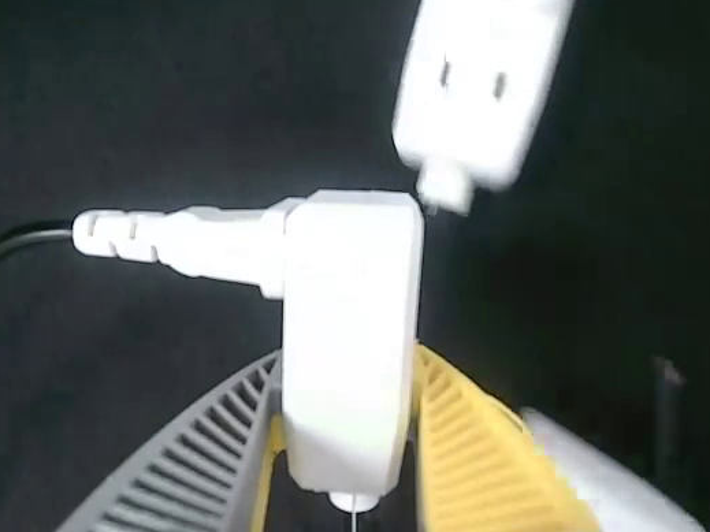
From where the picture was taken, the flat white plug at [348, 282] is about 94 mm away.
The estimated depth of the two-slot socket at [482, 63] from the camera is 126 mm.
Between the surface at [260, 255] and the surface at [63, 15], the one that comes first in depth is the surface at [260, 255].
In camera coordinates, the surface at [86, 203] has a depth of 160 mm.
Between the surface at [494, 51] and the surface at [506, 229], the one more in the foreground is the surface at [494, 51].
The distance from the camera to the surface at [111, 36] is 158 mm.
